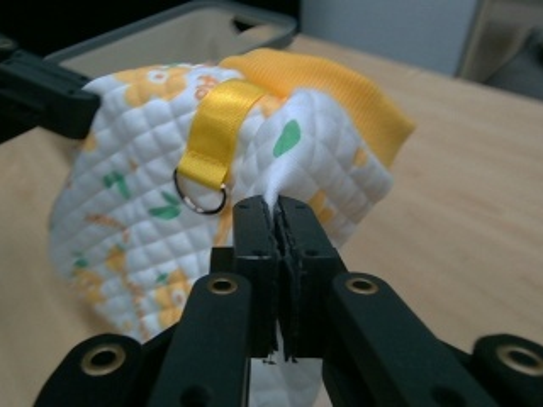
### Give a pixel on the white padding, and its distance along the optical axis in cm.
(277, 192), 11cm

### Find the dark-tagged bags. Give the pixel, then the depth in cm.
This photo doesn't show any dark-tagged bags.

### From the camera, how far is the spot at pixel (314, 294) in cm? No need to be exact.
8cm

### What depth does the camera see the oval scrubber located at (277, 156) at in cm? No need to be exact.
The camera can't see the oval scrubber from here.

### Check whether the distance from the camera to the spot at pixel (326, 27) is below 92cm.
No

